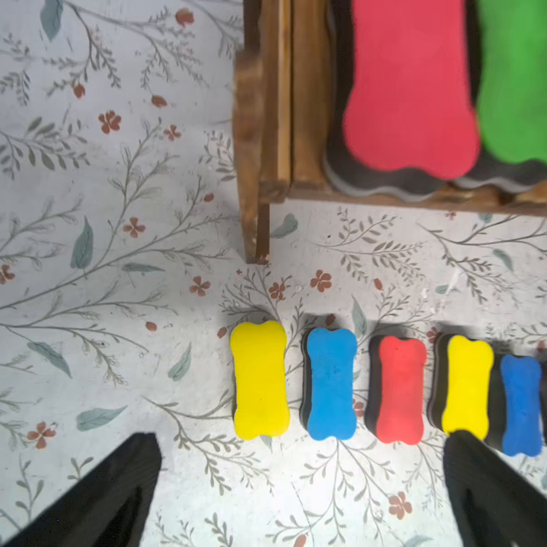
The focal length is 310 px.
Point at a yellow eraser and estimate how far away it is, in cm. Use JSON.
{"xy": [258, 343], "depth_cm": 20.9}
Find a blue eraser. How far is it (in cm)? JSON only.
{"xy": [520, 369], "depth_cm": 23.7}
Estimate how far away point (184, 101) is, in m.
0.24
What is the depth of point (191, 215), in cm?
23.3
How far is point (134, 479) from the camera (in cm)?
8.3
